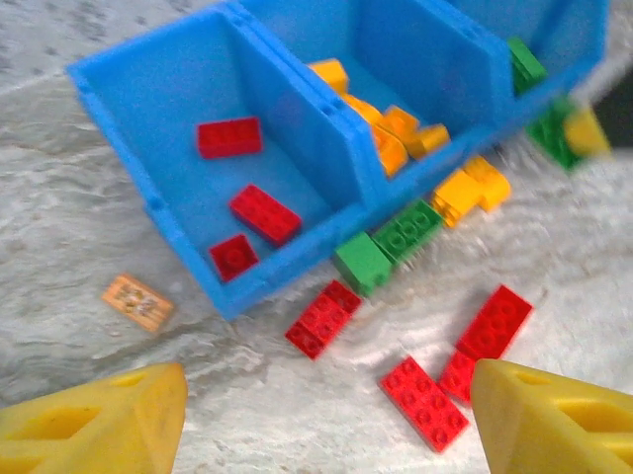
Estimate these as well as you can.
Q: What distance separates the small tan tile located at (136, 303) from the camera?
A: 12.9 inches.
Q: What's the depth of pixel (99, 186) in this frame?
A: 15.8 inches.
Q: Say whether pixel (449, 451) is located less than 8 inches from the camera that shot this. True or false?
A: False.
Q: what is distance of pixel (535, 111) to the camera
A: 15.4 inches.
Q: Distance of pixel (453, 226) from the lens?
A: 14.7 inches.
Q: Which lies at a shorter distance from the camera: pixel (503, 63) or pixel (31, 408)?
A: Pixel (31, 408).
